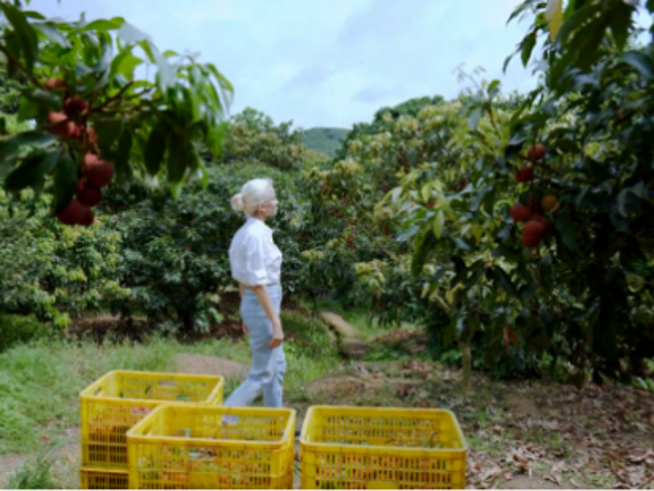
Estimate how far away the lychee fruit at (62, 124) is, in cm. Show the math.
Endpoints: (48, 129), (80, 129)
True size ≈ 4.2 cm
Apparent size = 80 - 48 = 32 px
Focal length ≈ 640 px
Depth = focal length × true size / apparent size = 640 × 4.2 / 32 = 84.0 cm
